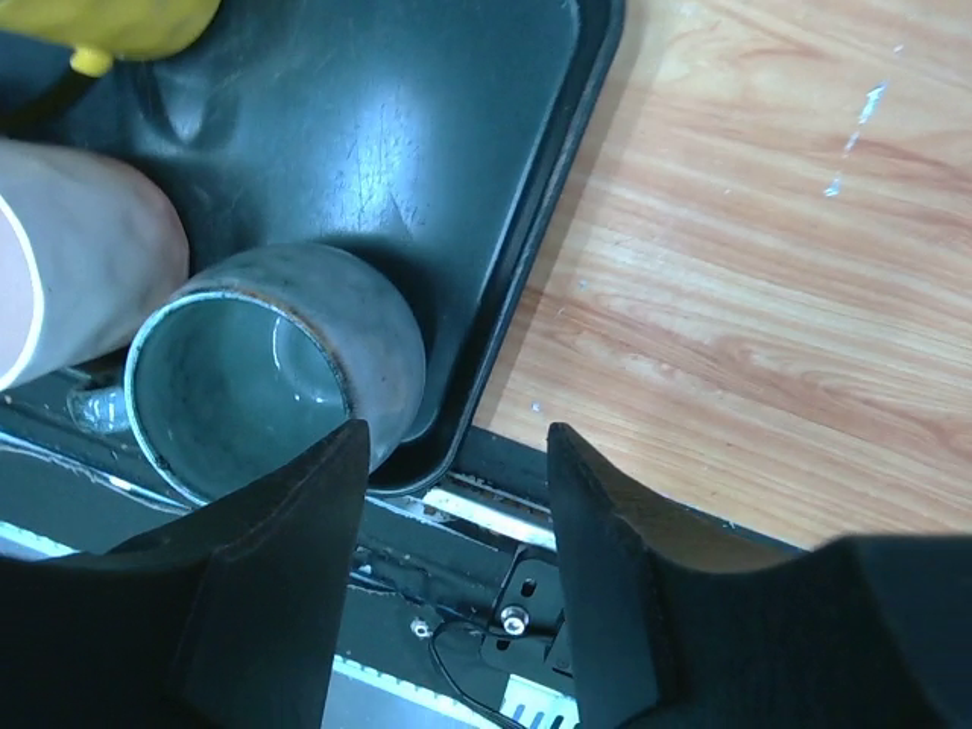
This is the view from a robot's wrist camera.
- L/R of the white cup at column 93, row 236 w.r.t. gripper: left
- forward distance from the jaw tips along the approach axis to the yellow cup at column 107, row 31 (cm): 13.6
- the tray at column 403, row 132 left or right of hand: left
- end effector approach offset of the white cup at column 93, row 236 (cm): 8.4
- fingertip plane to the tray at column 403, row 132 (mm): 145
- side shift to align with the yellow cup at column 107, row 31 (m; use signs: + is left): +0.123
